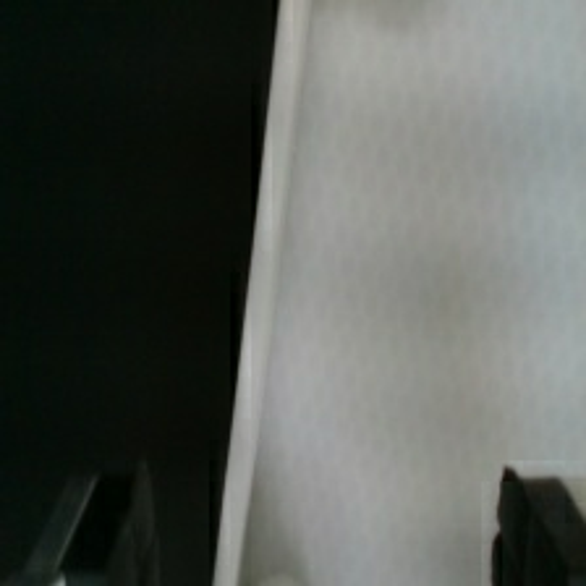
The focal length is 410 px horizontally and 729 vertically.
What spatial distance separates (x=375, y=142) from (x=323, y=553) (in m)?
0.090

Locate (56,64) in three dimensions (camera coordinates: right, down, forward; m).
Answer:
(-0.085, -0.045, 0.147)

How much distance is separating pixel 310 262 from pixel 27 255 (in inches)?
4.20

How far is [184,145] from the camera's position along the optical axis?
0.146 metres

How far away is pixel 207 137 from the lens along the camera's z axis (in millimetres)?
145

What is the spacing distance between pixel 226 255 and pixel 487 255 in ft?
0.301

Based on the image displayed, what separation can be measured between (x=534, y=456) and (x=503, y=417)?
0.56 inches

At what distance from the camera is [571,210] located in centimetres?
13.8

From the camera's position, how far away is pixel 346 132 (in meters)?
0.141

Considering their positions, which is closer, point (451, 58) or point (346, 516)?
point (451, 58)

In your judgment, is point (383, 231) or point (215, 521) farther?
point (215, 521)

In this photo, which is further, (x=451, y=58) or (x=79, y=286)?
(x=79, y=286)

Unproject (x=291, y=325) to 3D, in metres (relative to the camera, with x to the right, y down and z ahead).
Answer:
(-0.002, 0.008, 0.151)

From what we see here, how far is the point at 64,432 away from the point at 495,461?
0.543 feet

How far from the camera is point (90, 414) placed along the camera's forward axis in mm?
163

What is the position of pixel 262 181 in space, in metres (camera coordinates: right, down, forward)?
(-0.012, -0.021, 0.144)

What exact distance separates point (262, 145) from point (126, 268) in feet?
0.188

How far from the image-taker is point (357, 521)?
15.9 cm

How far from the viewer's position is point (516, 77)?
13.5cm

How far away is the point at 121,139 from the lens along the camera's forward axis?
14.8 centimetres

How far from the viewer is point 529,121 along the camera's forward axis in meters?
0.136
